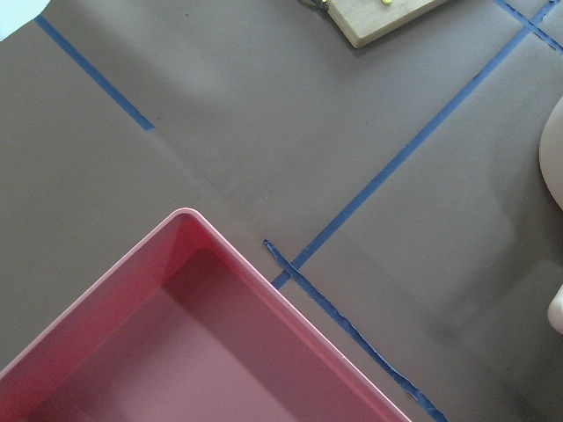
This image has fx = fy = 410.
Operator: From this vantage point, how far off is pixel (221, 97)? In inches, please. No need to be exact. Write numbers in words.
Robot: seventeen inches
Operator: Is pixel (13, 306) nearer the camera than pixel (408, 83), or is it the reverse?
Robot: pixel (13, 306)
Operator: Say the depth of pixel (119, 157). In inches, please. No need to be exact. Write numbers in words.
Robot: seventeen inches
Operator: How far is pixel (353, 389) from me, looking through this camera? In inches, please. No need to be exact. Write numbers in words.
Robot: fifteen inches
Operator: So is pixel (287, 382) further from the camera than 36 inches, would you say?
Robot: no
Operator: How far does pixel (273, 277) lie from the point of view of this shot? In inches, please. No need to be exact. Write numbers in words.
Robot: sixteen inches
